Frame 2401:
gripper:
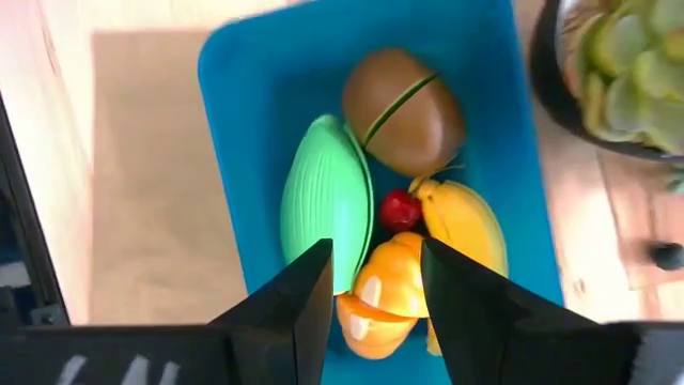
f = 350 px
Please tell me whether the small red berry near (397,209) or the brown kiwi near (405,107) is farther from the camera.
The small red berry.
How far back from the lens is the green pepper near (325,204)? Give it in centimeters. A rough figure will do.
16 cm.
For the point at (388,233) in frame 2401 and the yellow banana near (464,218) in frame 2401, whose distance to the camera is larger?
The point at (388,233) in frame 2401.
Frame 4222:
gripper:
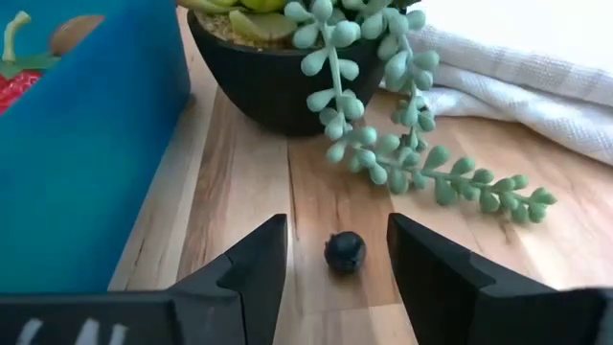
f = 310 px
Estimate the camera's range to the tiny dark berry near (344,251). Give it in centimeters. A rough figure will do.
11 cm.
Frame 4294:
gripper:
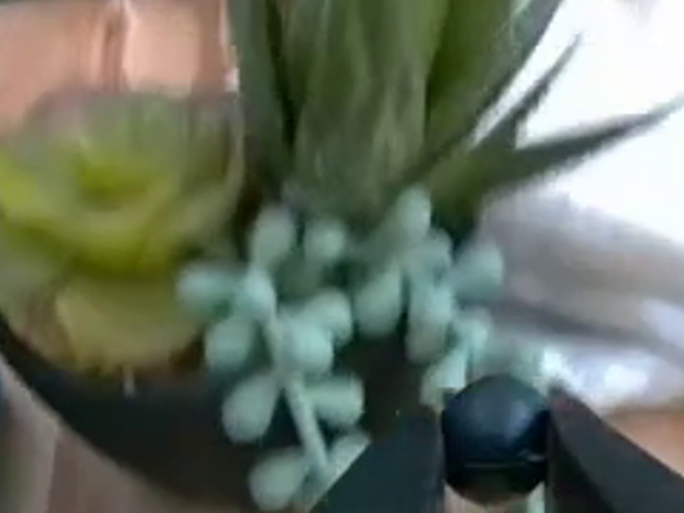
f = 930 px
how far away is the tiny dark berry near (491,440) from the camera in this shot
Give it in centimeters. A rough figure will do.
10 cm.
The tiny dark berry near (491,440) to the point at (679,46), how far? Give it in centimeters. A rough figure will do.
21 cm.
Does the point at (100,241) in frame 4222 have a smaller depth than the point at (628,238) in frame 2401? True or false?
True.
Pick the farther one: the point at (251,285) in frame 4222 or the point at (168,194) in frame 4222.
The point at (168,194) in frame 4222.
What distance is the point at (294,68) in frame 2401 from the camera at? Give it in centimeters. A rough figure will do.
18 cm.
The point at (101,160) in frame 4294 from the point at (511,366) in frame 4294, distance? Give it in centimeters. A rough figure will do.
8 cm.
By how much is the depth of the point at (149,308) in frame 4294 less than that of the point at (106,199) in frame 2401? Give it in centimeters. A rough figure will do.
8 cm.
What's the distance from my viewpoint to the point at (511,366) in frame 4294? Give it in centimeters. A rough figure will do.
15 cm.
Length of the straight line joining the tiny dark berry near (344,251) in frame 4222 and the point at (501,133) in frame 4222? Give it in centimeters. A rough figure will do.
11 cm.
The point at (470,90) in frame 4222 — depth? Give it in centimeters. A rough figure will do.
16 cm.
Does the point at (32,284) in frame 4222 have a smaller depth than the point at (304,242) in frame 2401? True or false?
True.
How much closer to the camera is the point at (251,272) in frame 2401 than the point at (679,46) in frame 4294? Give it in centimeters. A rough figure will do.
12 cm.
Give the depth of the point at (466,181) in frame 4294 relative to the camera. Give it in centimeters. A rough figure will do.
16 cm.
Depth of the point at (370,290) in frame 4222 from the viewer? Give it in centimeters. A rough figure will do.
11 cm.
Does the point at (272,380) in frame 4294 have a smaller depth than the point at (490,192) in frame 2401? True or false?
True.
